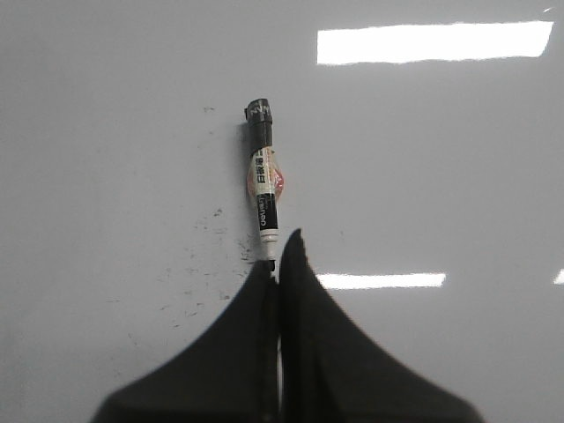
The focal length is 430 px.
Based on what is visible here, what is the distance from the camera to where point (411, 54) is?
1.277 ft

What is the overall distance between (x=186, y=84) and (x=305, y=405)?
34.5 cm

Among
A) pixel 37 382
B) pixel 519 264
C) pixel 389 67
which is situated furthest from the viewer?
pixel 389 67

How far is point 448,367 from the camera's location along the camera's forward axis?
1.071 ft

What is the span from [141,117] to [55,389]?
0.219 metres

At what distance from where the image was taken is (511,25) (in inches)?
15.63

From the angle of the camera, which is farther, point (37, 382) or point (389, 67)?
point (389, 67)

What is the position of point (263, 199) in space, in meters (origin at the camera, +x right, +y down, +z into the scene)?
(-0.015, 0.006, 0.330)

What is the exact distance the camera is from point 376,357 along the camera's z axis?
74mm

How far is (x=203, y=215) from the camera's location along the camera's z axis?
1.155 feet

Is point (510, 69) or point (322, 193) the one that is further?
point (510, 69)

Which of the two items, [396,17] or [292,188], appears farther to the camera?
[396,17]

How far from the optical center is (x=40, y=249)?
342mm

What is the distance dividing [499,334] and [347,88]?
9.15 inches

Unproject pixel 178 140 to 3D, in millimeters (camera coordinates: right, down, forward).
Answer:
(-89, -44, 367)

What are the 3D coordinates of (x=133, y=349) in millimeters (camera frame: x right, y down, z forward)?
(-111, 117, 325)

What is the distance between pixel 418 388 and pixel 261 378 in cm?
2.3

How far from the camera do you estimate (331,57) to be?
387 millimetres

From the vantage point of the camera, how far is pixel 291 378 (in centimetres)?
9.1

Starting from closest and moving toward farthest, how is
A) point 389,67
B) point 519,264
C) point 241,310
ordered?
point 241,310, point 519,264, point 389,67

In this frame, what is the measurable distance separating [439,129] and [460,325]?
0.161m

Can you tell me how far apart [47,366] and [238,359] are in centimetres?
31.8

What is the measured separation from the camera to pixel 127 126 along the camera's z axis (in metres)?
0.369
